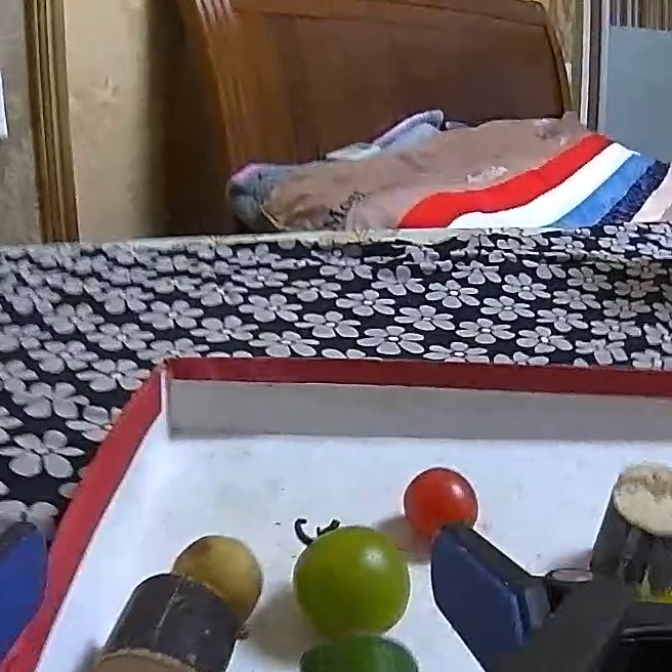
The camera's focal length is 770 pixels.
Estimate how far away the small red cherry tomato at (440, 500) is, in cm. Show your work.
Actual size: about 2.7 cm
Edge pixels: (403, 517), (472, 487)
Size in pixels = sqrt((472 - 403)^2 + (517 - 487)^2) = 75 px
Distance from the camera = focal length * actual size / size in pixels = 770 * 2.7 / 75 = 27.7 cm
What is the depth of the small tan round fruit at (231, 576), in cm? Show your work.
Actual size: about 2.6 cm
Edge pixels: (191, 544), (258, 599)
Size in pixels = sqrt((258 - 191)^2 + (599 - 544)^2) = 87 px
Distance from the camera = focal length * actual size / size in pixels = 770 * 2.6 / 87 = 23.0 cm
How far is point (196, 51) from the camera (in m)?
1.182
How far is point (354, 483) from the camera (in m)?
0.301
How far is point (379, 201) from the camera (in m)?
1.097
